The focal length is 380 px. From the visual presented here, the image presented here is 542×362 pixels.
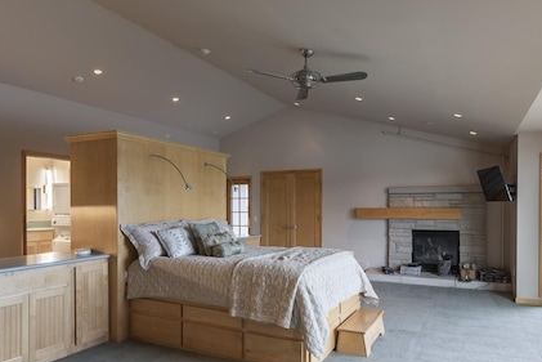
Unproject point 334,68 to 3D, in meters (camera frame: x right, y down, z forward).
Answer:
(0.72, -1.24, 4.34)

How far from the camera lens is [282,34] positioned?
3.72 metres

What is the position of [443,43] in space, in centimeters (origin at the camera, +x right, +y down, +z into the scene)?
(137, -108, 300)

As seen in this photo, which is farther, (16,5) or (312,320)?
(16,5)

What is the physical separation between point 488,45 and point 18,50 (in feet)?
16.0

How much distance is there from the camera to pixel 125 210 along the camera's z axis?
405 centimetres

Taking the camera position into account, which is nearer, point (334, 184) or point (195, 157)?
point (195, 157)

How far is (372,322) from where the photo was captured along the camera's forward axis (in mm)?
3658

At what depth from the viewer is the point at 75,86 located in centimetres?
580

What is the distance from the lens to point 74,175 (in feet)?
14.1

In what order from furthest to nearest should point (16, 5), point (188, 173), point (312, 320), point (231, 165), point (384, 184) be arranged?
point (231, 165) > point (384, 184) > point (188, 173) > point (16, 5) > point (312, 320)

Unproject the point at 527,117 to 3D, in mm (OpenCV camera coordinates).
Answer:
(3138, -769, 4487)

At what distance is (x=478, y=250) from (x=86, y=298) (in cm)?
602

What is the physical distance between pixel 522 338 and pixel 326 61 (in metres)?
3.58

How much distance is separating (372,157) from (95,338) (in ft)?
18.1

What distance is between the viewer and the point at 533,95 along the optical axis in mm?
3623

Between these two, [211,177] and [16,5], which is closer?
[16,5]

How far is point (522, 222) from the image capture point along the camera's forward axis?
5214mm

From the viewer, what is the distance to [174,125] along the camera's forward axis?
26.1 feet

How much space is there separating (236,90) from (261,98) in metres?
0.75

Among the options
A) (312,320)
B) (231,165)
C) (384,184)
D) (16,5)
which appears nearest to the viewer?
(312,320)

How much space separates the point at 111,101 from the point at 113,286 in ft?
11.5

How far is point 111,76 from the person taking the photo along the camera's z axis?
5.70 metres
